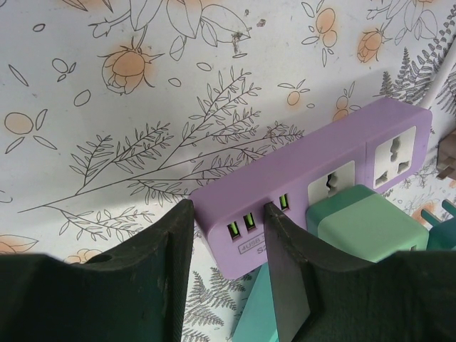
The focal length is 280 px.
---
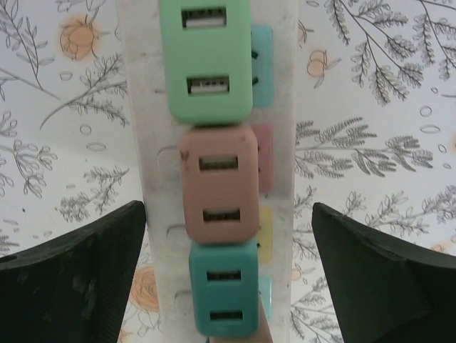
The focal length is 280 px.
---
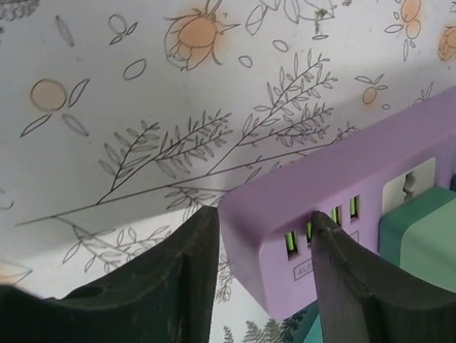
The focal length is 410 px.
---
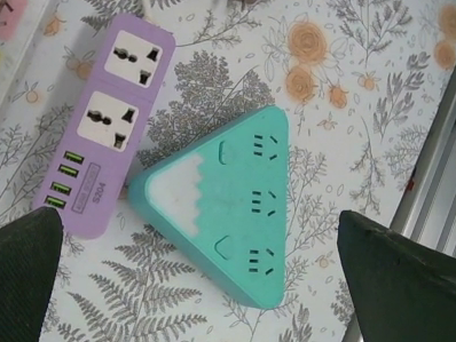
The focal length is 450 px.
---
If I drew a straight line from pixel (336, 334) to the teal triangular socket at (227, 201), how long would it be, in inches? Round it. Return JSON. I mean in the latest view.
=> {"answer_in": 6}
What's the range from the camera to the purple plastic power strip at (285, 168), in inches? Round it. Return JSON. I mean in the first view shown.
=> {"answer_in": 6}
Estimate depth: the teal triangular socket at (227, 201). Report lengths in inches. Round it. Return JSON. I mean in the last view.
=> {"answer_in": 12}
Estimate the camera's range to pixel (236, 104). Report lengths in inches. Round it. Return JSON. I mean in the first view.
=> {"answer_in": 6}
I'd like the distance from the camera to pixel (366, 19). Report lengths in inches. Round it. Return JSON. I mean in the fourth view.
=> {"answer_in": 17}
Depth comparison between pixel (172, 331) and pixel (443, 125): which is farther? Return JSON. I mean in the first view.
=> {"answer": "pixel (443, 125)"}
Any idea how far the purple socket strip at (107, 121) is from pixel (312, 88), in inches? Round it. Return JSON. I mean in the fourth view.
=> {"answer_in": 7}
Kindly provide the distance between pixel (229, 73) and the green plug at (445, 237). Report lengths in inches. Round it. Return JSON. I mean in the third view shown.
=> {"answer_in": 4}
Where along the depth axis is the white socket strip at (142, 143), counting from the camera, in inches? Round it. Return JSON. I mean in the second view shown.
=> {"answer_in": 5}
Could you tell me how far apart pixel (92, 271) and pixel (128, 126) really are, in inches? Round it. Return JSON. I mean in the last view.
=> {"answer_in": 4}
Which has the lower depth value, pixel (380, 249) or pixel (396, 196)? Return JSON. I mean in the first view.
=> {"answer": "pixel (380, 249)"}
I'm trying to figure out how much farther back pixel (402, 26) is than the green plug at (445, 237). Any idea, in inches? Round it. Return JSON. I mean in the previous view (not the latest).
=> {"answer_in": 1}
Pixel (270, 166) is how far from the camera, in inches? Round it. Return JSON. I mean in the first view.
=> {"answer_in": 6}
